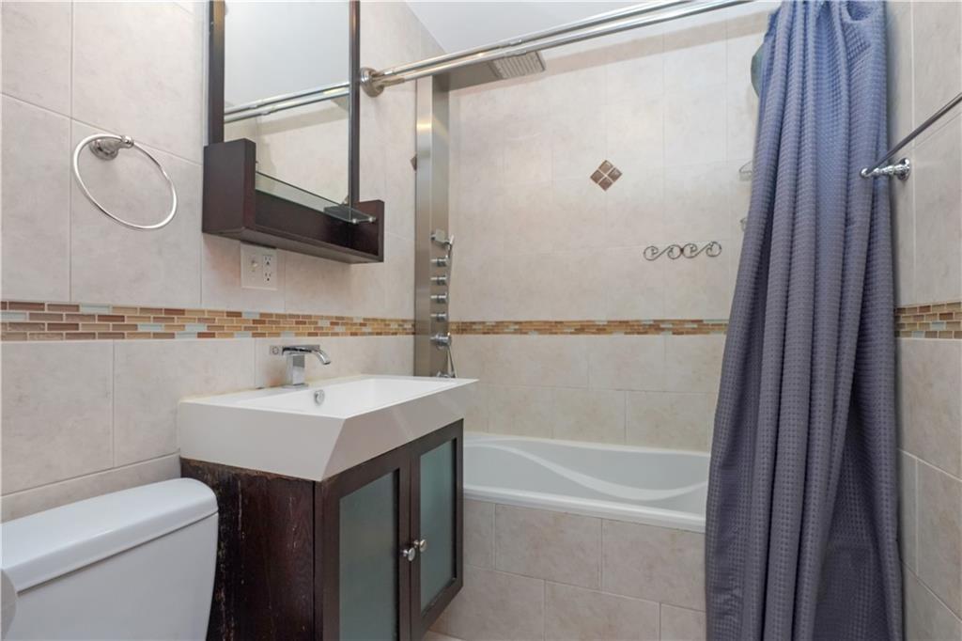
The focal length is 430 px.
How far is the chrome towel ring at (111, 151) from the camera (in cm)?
82.8
